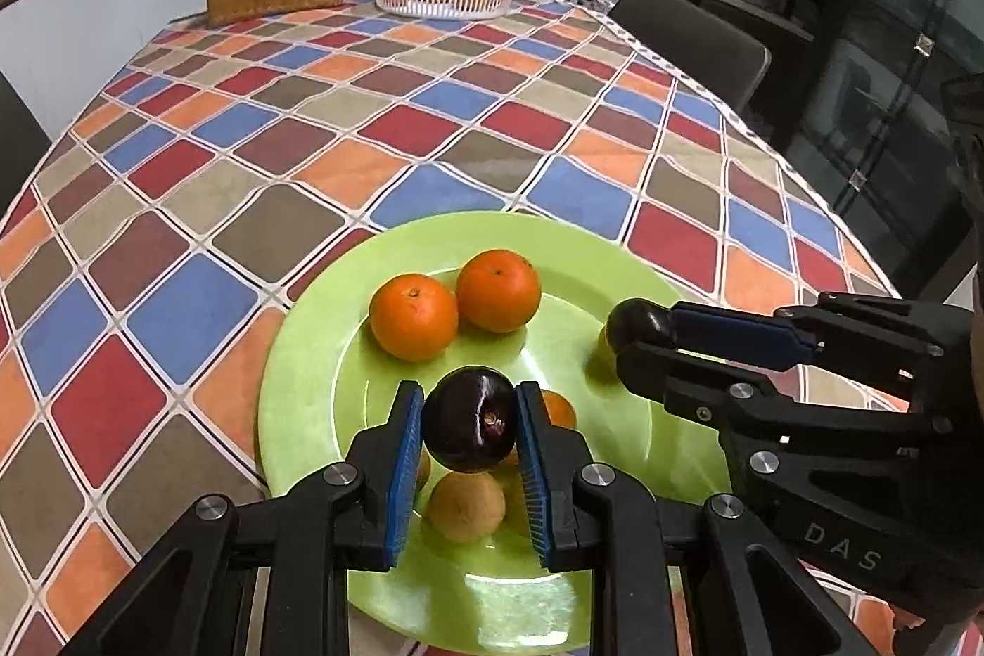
Moving straight from the camera at a steady speed, which of the orange fruit located at [411, 315] or the dark plum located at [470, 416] would be reached later? the orange fruit
If a depth image from this camera shows near things brighter, would the dark plum appear brighter than the orange fruit located at [411, 315]? yes
